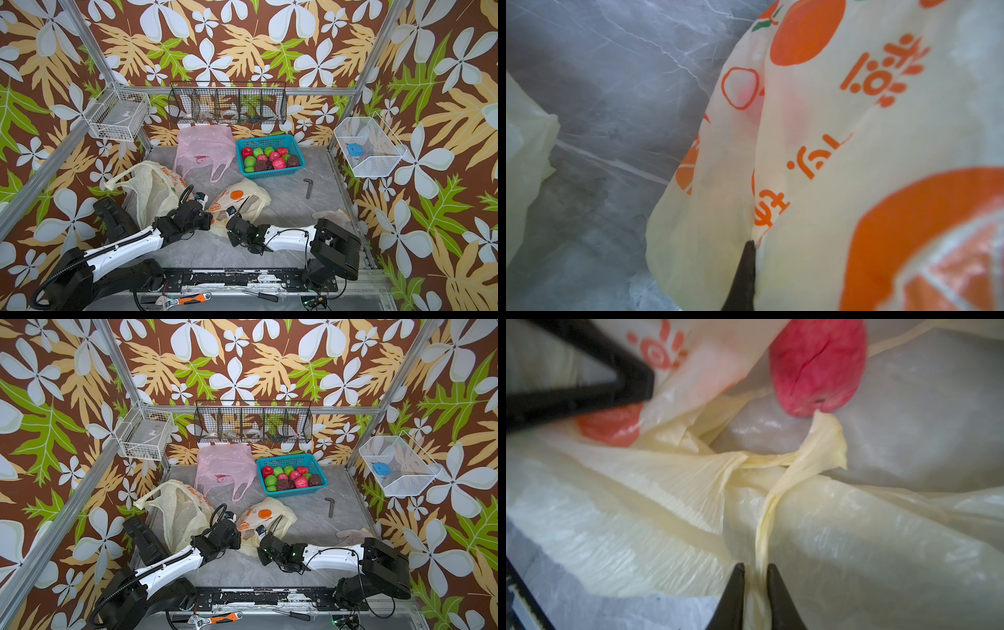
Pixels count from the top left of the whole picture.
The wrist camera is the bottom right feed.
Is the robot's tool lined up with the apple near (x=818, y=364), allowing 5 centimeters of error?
No.
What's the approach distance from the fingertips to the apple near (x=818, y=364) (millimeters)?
About 65 millimeters.
